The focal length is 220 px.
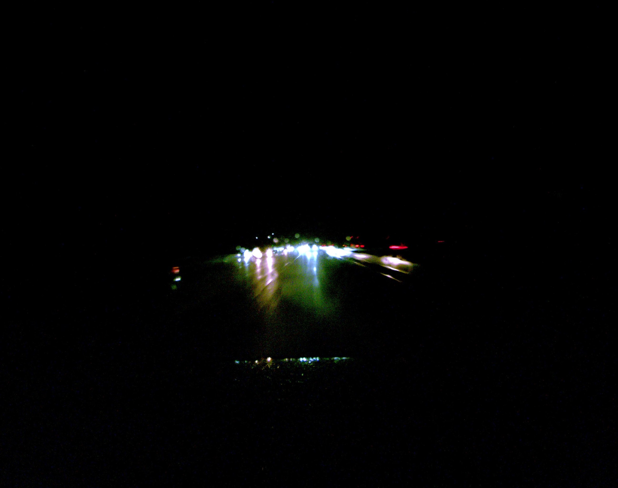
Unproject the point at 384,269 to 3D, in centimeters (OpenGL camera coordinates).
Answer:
(348, -107, -1018)

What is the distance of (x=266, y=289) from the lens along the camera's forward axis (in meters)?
8.53

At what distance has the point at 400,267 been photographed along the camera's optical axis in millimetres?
8265

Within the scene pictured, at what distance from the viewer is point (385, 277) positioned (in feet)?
31.1

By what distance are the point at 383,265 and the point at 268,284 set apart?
5.36 meters

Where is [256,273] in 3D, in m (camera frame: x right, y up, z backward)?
(-3.36, -1.69, -13.59)

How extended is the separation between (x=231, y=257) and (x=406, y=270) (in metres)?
45.8

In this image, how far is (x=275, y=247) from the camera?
125 ft

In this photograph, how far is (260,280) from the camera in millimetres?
10863

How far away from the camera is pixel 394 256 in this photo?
13.6 metres

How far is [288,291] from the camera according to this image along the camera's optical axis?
25.5ft

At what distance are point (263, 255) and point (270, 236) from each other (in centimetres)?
335

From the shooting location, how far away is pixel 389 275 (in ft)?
29.9

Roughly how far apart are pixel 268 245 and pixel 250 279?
80.1 ft

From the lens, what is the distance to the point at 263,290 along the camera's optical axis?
8174 millimetres

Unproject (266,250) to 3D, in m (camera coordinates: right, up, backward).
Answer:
(-7.14, -0.62, -35.17)
